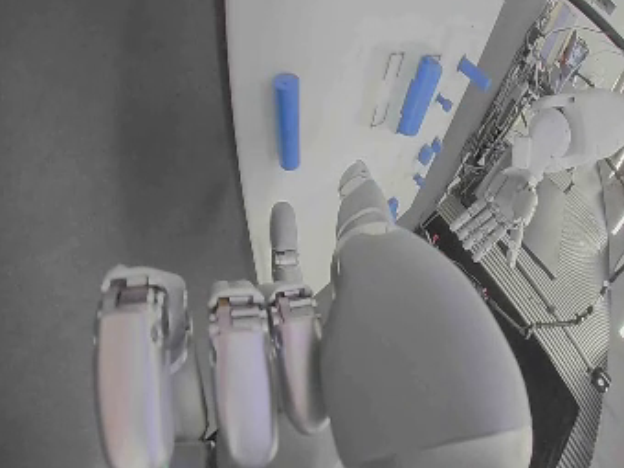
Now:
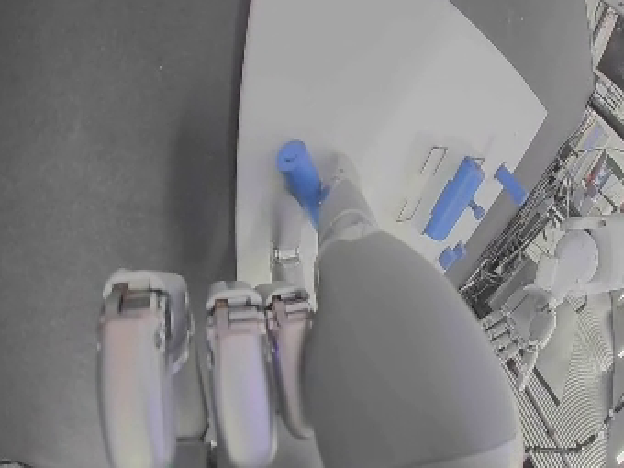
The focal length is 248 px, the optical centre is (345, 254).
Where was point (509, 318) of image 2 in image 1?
[493, 203]
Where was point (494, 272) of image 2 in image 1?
[478, 164]
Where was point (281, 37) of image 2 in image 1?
[252, 2]
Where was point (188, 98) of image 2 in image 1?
[185, 71]
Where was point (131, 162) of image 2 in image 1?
[146, 139]
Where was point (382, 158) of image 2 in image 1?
[349, 75]
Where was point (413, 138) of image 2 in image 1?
[373, 51]
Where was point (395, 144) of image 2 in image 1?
[358, 60]
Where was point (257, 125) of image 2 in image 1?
[244, 76]
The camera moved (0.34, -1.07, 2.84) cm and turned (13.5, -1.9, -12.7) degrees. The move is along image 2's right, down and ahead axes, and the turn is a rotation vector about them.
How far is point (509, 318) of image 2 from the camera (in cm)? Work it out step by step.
Same point in image 1: (493, 203)
Lens distortion: too large to triangulate
Depth by eye ≈ 40.9 cm
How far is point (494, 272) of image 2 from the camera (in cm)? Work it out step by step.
Same point in image 1: (478, 164)
Lens distortion: too large to triangulate
Depth by eye ≈ 83.0 cm
